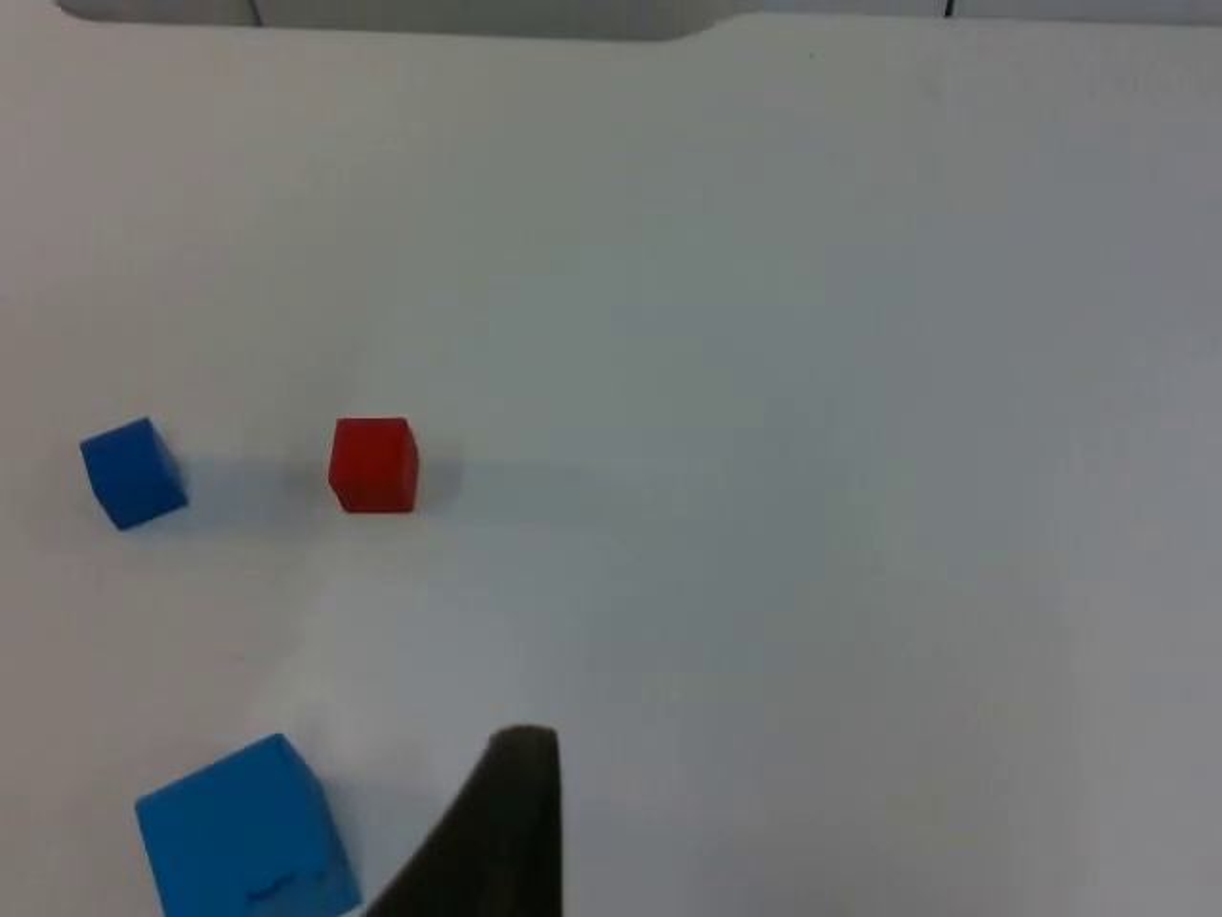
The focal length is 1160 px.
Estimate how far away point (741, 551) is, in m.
0.464
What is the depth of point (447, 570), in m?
0.465
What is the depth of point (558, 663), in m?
0.440
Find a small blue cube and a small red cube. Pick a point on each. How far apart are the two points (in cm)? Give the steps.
Small blue cube: pixel (138, 486), depth ≈ 46.6 cm
Small red cube: pixel (375, 459), depth ≈ 46.2 cm
Offset across the image ≈ 9.5 cm
Depth offset = 46.6 - 46.2 = 0.4 cm
Distance = √(offset across the image² + depth offset²) = √(9.5² + 0.4²) = 9.5 cm
